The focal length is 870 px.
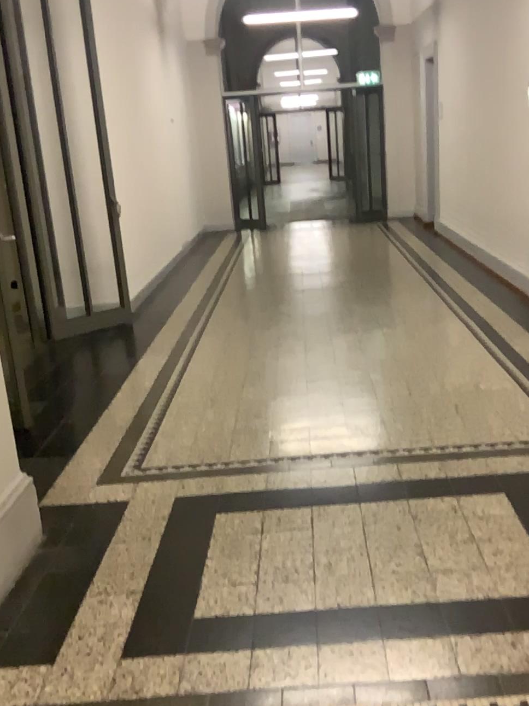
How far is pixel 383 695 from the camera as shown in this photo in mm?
2371

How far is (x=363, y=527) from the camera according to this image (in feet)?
11.3

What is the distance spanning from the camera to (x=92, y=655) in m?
2.70

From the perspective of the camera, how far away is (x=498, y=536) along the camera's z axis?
3.26 metres

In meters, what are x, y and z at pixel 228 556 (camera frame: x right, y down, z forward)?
(-0.14, 0.77, 3.28)

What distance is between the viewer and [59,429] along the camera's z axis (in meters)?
4.93

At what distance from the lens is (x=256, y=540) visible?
3401mm

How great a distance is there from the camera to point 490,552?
3145 mm

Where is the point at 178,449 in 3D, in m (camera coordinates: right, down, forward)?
(-0.44, 0.50, 4.49)

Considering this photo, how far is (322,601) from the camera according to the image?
2.91 metres

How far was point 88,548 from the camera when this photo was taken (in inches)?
137

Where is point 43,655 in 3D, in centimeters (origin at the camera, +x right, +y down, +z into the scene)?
(-69, 95, 273)
